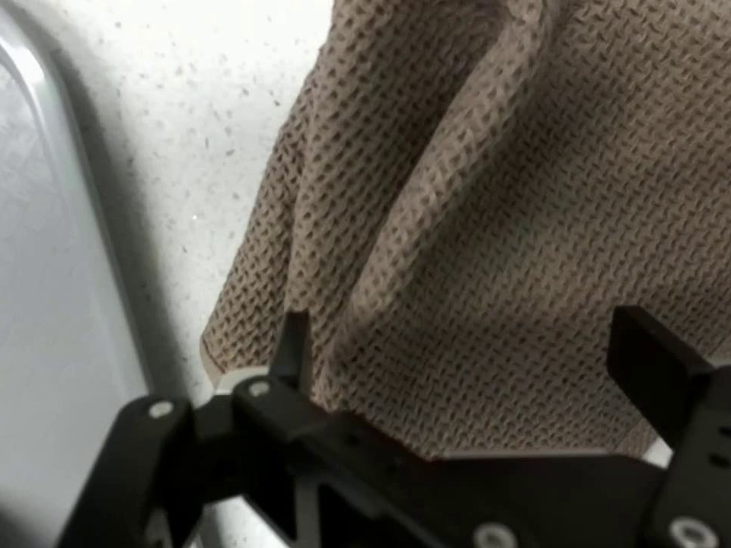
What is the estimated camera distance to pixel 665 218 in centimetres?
19.0

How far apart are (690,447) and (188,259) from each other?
175 mm

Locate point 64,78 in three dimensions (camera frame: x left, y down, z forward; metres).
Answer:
(0.106, -0.069, 0.194)

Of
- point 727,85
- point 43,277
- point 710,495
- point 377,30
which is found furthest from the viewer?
point 43,277

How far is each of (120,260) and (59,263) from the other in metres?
0.022

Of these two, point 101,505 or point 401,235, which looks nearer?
point 101,505

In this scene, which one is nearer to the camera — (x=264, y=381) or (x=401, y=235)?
(x=264, y=381)

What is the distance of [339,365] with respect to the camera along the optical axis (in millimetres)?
171

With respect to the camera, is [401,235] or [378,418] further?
[378,418]

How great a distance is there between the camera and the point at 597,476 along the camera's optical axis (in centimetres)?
9.0

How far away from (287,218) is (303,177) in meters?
0.023

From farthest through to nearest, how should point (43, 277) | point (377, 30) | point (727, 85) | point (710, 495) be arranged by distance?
point (43, 277) → point (727, 85) → point (377, 30) → point (710, 495)

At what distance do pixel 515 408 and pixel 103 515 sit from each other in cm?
14.9

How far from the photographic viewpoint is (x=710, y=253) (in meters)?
0.194

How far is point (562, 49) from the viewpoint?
0.581 ft

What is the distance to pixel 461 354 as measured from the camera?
186mm

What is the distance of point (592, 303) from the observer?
0.189 m

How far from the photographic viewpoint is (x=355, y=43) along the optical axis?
0.487ft

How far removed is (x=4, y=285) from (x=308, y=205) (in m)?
0.131

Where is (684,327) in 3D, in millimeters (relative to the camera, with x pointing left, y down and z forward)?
(-113, 19, 200)

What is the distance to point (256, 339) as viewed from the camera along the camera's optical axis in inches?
8.05

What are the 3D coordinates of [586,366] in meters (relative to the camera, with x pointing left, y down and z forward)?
(-0.077, 0.032, 0.195)

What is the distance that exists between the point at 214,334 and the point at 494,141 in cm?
12.2
